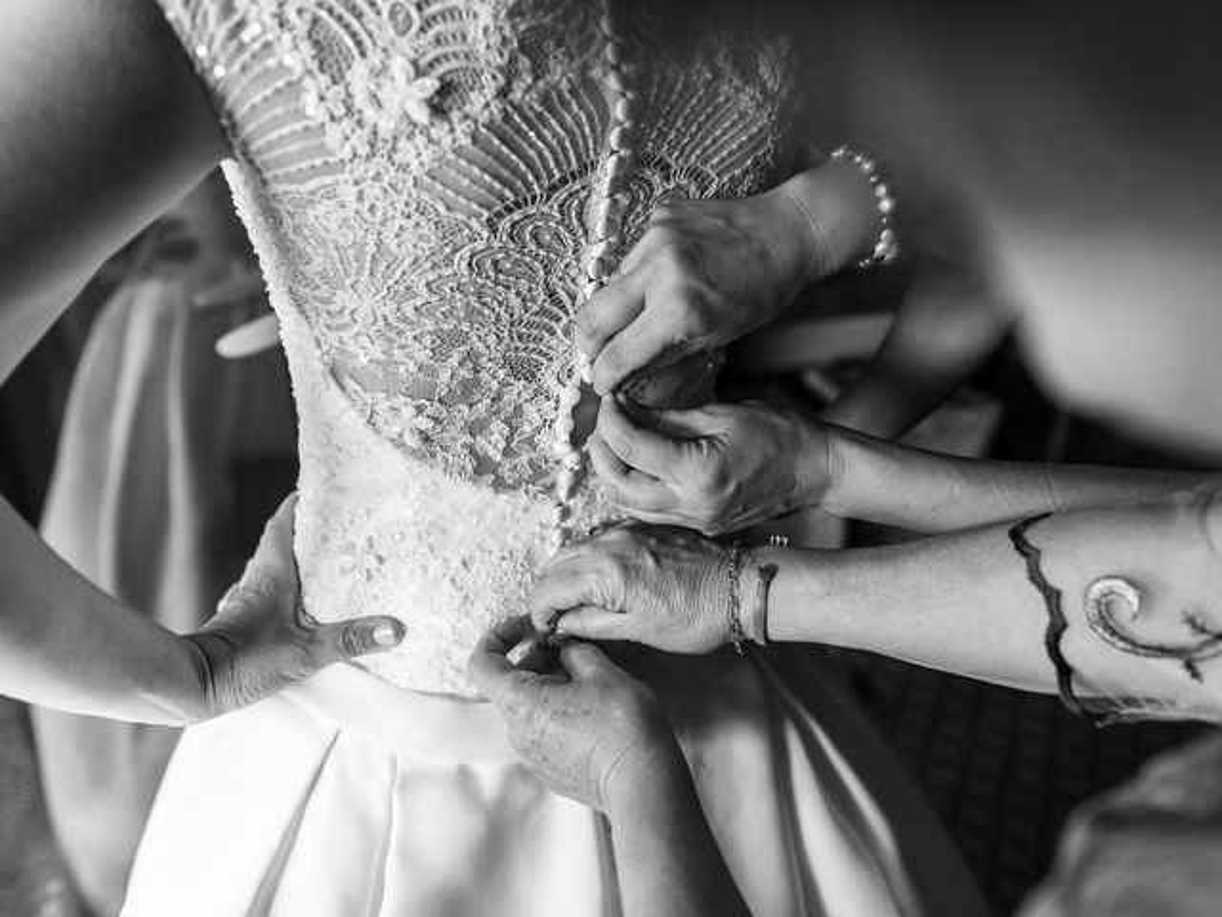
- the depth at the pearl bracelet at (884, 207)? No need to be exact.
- 82 cm from the camera.
